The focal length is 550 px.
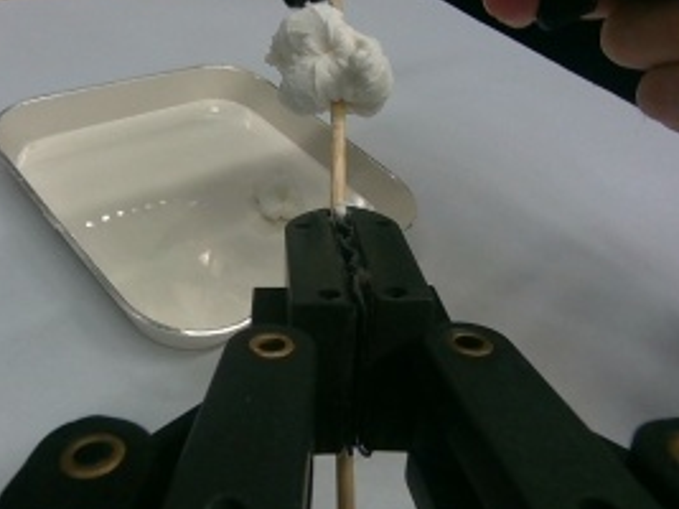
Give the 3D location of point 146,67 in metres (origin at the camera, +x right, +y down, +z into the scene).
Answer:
(-0.116, -0.112, 0.318)

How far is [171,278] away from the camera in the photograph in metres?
0.210

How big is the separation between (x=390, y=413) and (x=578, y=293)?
8.86 inches

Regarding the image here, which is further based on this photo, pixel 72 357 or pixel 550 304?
pixel 550 304

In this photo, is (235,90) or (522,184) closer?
(235,90)

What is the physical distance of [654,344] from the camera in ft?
0.892

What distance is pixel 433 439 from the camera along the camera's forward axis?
0.248 feet

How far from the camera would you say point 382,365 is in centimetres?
8.3

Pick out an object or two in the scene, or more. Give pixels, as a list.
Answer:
- skewer [336, 156]

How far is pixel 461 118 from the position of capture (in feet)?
1.257

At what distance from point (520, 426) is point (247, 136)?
0.255 metres

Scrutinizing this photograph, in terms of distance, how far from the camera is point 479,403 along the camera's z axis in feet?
0.213

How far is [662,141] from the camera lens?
0.454 m

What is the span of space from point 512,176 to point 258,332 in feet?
0.981

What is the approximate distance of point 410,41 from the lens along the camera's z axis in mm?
459

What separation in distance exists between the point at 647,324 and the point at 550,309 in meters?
0.053

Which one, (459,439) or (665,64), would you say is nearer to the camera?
(459,439)

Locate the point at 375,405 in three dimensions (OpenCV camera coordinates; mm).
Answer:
(5, 23, 85)
